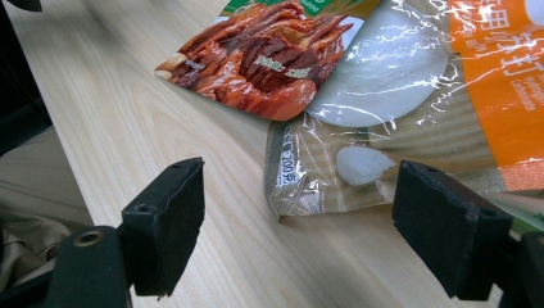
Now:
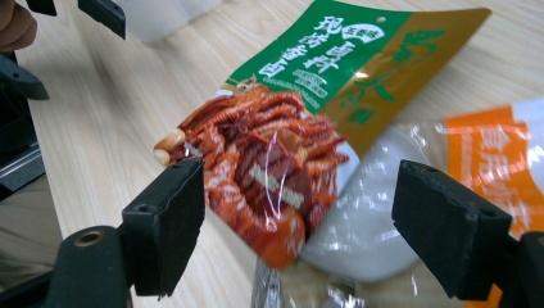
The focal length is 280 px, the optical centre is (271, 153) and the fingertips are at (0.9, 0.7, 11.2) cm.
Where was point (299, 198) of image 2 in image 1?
[306, 70]
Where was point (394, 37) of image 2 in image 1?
out of view
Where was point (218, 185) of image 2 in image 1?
[223, 82]
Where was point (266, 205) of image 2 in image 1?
[273, 83]
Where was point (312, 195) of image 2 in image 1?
[319, 61]
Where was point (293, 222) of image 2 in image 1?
[302, 86]
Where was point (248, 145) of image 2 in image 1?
[251, 45]
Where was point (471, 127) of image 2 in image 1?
out of view
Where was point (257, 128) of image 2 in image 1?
[259, 32]
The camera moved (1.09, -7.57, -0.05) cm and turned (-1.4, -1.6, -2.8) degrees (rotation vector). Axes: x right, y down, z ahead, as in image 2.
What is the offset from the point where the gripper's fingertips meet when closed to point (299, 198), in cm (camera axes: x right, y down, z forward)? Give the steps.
Same point in image 1: (306, 70)
Lens distortion: small
Without the rotation = (306, 70) rotated by (1.4, 1.6, 2.8) degrees = (318, 64)
Disparity in y = 64 − 198 = -134 px
Pixels from centre = 64 − 153 = -89 px
Depth = (focal length × move down − pixels from centre × move ahead) / disparity = (280 × (-7.57) − (-89) × (-0.05)) / (-134) = (-2119.6 − 4.45) / (-134) = -2124.05 / (-134) = 15.9 cm
Right of the camera = (x − centre x) × depth / focal length = (299 − 271) × 15.9 / 280 = 1.6 cm
Down from the camera = (y − centre y) × depth / focal length = (198 − 153) × 15.9 / 280 = 2.6 cm
Offset = (right, down, depth) − fingertips = (1.6, 2.6, 15.9) − (0.9, 0.7, 11.2) = (0.7, 1.9, 4.7) cm
Is that point where the fingertips would close? no
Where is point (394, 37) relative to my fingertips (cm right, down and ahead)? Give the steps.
Same point in image 1: out of view, so can't triangulate
Depth by eye ≈ 22.2 cm
Right of the camera = (x − centre x) × depth / focal length = (394 − 271) × 22.2 / 280 = 9.8 cm
Down from the camera = (y − centre y) × depth / focal length = (37 − 153) × 22.2 / 280 = -9.2 cm
Offset = (right, down, depth) − fingertips = (9.8, -9.2, 22.2) − (0.9, 0.7, 11.2) = (8.9, -9.9, 11.0) cm
Is that point where the fingertips would close? no
